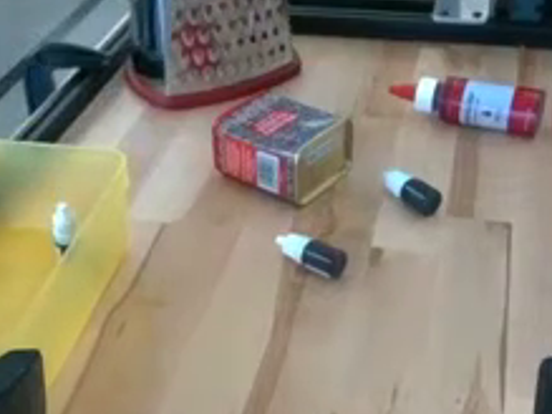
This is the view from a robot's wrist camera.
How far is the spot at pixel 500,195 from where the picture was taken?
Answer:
50.1 cm.
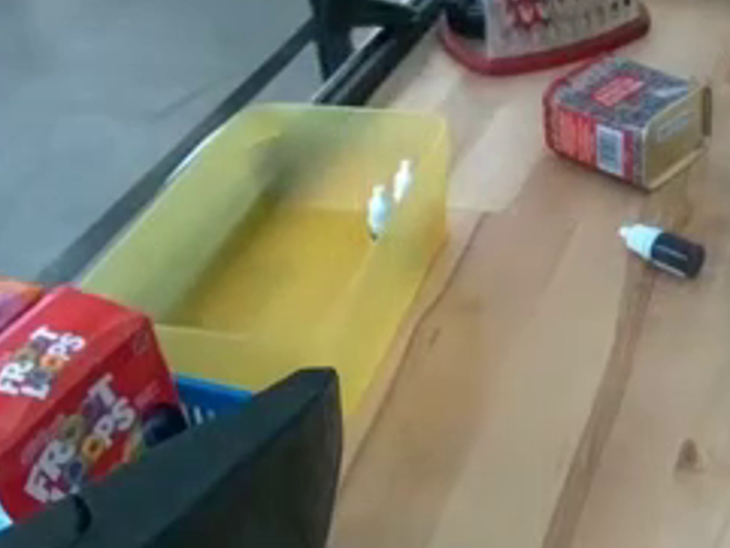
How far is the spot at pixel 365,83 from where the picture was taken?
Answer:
60.7 cm.
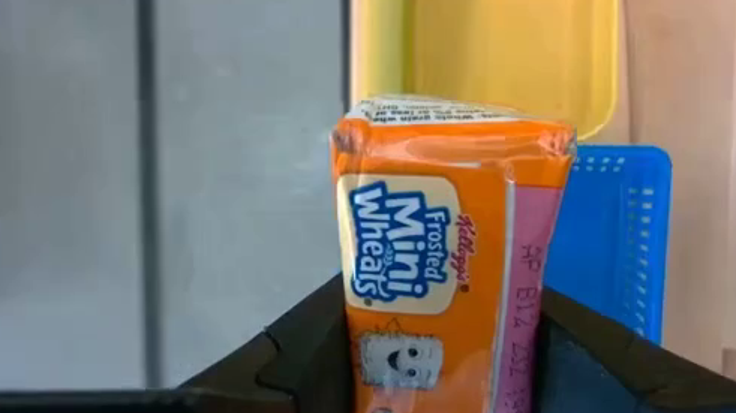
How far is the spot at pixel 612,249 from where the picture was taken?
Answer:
27.6 cm.
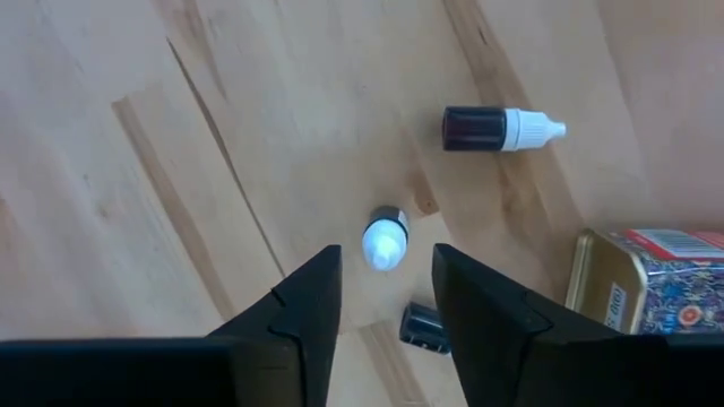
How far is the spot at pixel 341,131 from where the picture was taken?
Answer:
17.2 cm.
